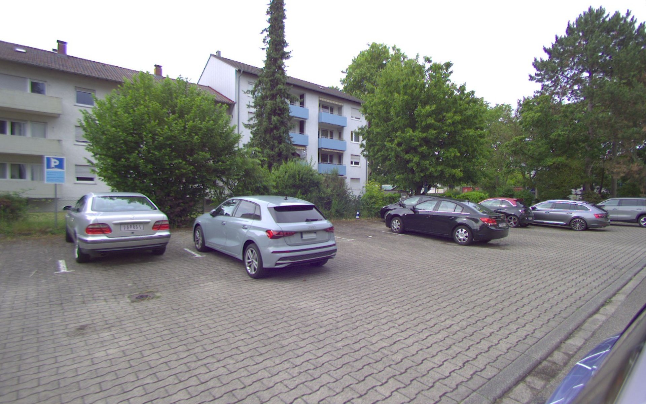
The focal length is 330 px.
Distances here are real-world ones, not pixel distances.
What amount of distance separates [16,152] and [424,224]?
2516 cm

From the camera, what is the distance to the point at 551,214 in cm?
1801

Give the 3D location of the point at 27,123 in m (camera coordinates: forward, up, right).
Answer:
(22.86, 4.91, -19.91)

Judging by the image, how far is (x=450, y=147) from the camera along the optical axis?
20343 millimetres

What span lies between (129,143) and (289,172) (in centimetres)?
727

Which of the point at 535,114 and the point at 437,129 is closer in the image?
the point at 437,129

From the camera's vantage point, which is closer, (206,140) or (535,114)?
(206,140)

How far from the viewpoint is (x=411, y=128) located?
1937 cm

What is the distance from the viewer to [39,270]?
610cm

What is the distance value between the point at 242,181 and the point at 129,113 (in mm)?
4718

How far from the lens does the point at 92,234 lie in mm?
6213

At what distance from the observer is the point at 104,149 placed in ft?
34.9

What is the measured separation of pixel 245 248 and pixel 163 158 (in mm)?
5912

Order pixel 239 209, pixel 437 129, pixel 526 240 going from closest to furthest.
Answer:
pixel 239 209, pixel 526 240, pixel 437 129

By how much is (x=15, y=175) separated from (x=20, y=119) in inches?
144

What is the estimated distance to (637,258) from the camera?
8.51 m

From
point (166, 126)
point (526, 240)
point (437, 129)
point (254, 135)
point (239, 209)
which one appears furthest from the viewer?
point (254, 135)

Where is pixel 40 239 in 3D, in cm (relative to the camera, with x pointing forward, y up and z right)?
(895, -108, -746)

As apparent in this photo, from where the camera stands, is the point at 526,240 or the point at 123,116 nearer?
the point at 123,116

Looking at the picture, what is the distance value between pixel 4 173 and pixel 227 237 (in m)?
24.6

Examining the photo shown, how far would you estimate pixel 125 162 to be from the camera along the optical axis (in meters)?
11.4

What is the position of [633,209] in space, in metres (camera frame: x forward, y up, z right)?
(19.26, -0.66, 18.12)

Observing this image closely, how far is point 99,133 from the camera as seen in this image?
10.3 meters
